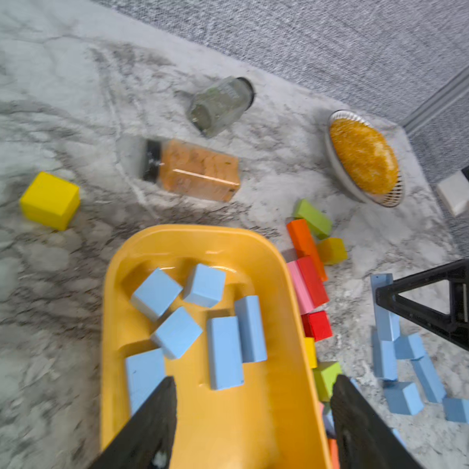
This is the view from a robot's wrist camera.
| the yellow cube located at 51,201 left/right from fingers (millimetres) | left: 160 |
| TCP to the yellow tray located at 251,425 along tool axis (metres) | 0.09 |
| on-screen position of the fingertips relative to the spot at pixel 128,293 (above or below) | below |
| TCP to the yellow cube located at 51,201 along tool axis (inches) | 5 |
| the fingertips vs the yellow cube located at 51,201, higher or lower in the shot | lower |
